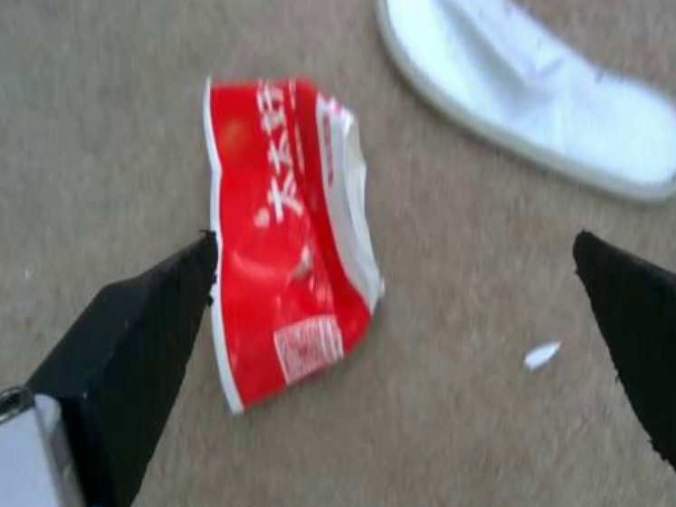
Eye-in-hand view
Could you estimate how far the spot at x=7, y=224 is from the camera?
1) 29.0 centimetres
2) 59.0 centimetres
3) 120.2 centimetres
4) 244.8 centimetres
1
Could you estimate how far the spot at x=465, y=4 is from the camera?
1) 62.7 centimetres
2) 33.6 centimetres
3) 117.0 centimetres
2
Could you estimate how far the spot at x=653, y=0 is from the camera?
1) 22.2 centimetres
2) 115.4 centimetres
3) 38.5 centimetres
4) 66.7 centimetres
3
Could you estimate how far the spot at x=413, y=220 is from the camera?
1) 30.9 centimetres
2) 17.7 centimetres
1
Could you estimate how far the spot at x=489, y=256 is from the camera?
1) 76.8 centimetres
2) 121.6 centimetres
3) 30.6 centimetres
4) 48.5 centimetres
3
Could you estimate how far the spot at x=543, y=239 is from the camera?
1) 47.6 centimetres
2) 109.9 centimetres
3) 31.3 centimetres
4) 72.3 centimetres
3
